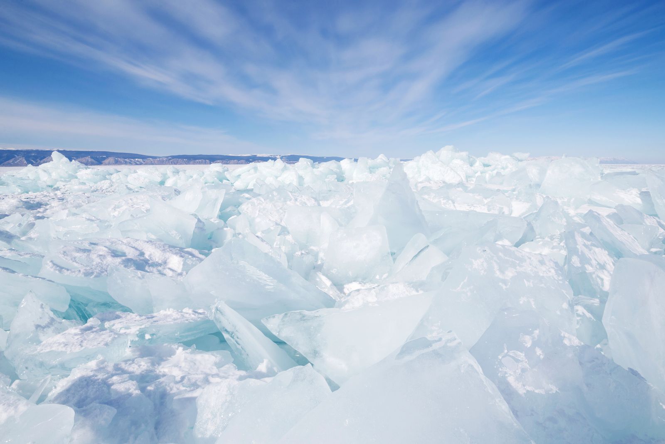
[request] How far away does the broken ice block seen at 350,333 sit from the point where this was shot? Reply in plain English.
[reply] The camera is 1.45 m from the broken ice block seen at 350,333.
